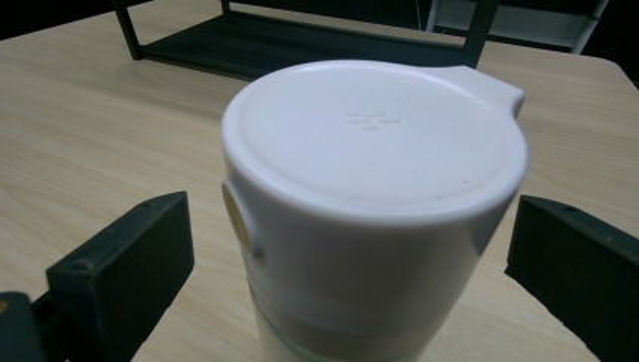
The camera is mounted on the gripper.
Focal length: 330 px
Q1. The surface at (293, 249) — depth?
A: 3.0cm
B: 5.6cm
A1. B

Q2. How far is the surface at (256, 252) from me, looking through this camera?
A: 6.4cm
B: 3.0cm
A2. A

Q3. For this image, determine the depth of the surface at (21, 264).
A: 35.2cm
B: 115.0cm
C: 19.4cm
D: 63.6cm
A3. C

